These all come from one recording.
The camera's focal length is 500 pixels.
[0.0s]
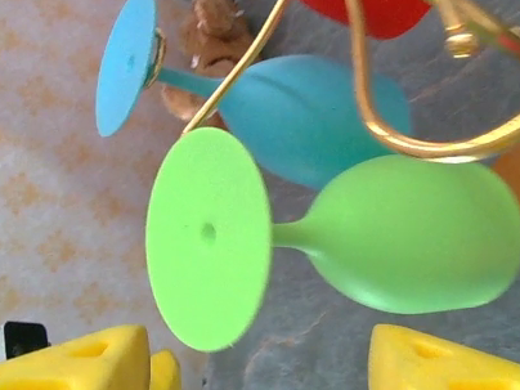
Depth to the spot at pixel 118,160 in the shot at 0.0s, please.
roughly 783mm
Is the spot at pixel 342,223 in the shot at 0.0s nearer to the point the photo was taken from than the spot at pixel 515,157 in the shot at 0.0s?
yep
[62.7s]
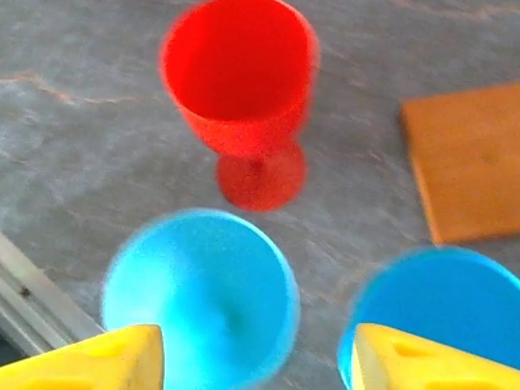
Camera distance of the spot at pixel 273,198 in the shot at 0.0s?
roughly 690mm
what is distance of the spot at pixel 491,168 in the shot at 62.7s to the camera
roughly 383mm
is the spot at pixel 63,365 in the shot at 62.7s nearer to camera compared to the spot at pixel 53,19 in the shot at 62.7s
yep
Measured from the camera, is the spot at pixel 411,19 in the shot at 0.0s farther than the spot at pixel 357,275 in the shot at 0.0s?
yep
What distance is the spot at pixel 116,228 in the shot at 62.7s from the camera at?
roughly 415mm
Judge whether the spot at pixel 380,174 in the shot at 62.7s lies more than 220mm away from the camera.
yep
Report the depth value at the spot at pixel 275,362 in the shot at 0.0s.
roughly 639mm
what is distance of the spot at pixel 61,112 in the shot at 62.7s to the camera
roughly 458mm
